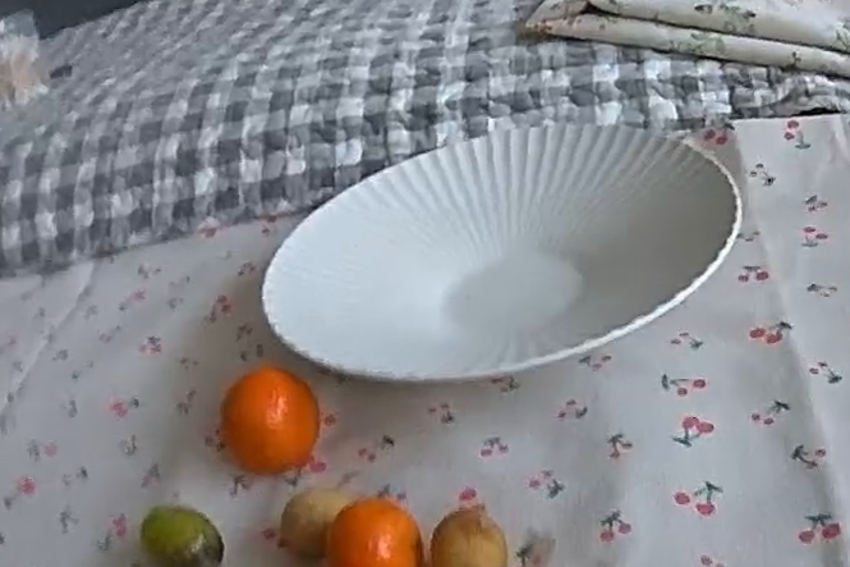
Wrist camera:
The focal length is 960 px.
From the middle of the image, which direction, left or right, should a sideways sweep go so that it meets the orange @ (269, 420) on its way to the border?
left
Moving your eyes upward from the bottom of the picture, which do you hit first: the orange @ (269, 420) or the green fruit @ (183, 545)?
the green fruit
